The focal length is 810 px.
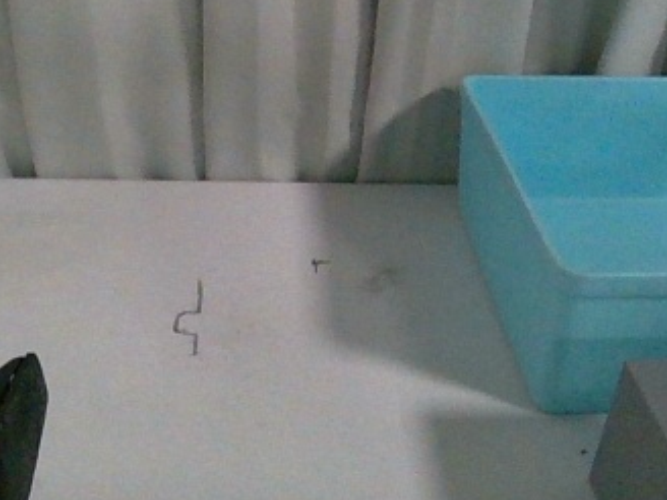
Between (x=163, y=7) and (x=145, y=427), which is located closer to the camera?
(x=145, y=427)

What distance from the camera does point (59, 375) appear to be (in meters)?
0.463

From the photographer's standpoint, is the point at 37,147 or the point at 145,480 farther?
the point at 37,147

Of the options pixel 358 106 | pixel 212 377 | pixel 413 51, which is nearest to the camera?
pixel 212 377

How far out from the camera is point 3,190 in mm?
618

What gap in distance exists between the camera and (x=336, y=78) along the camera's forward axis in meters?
0.590

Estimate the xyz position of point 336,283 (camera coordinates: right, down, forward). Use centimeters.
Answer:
(0.1, 2.2, 54.4)

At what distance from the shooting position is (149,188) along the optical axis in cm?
63.1

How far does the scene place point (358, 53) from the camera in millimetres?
578

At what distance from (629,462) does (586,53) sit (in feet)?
1.099

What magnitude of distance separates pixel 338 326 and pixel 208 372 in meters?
0.088

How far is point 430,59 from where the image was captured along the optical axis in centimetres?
57.8

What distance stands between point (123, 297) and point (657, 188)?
41.4cm

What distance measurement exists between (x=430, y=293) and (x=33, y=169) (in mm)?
327

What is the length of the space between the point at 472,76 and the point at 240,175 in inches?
7.70

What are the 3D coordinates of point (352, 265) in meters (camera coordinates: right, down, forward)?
(0.012, 0.010, 0.562)

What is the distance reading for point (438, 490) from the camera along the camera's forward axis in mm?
414

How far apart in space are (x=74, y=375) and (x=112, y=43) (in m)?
0.236

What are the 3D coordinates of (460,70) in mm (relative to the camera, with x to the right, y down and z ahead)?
(91, -130, 586)

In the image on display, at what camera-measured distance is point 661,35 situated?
59.1 cm

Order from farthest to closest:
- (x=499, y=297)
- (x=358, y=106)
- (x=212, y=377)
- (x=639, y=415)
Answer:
(x=358, y=106)
(x=499, y=297)
(x=212, y=377)
(x=639, y=415)

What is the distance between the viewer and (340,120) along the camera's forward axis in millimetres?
615

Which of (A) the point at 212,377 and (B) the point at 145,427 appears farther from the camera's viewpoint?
(A) the point at 212,377
